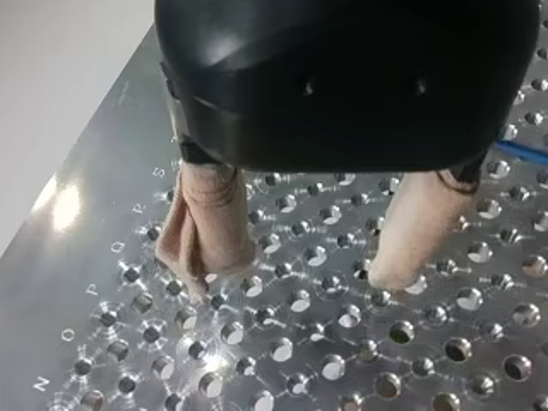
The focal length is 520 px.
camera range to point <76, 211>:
9.3 inches
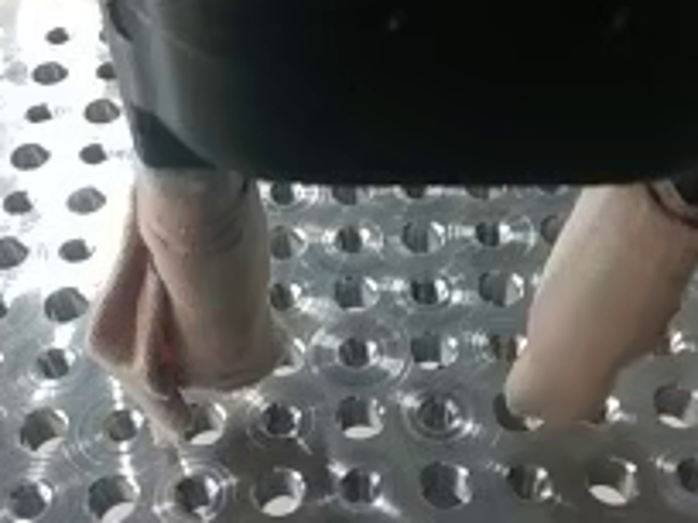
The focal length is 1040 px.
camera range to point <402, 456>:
7.0 inches
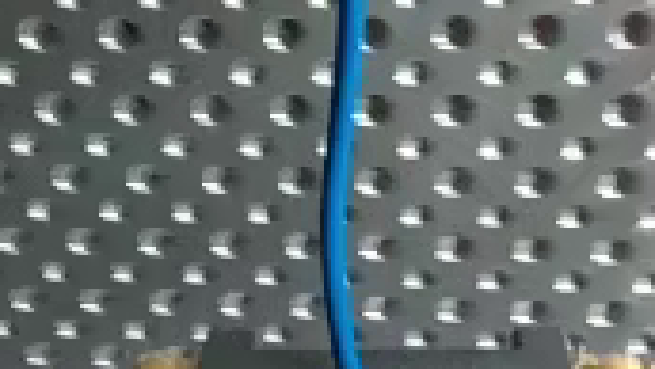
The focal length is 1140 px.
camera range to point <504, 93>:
10.7 inches
